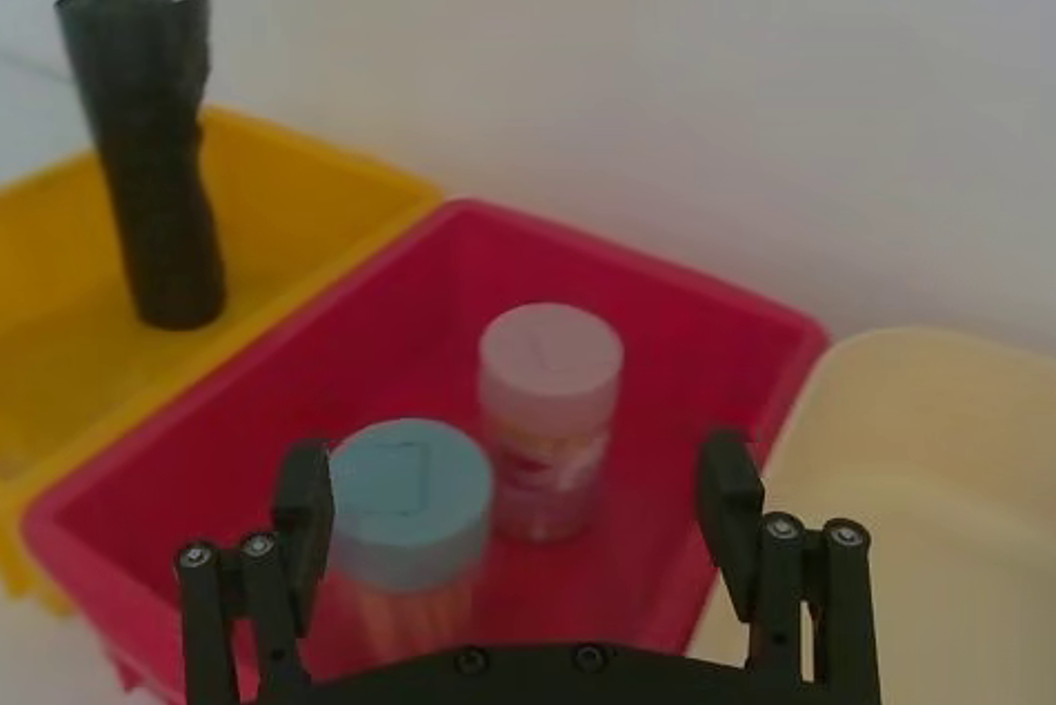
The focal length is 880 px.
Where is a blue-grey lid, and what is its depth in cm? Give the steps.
Location: (410, 477)
Edge pixels: (412, 419), (412, 590)
Span in the image = 590 - 419 = 171 px
Physical span ≈ 5.1 cm
Distance = focal length · physical span / span in the image = 880 · 5.1 / 171 = 26.2 cm
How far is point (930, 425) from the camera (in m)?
0.356
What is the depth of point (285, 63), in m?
0.544
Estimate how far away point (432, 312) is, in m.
0.417
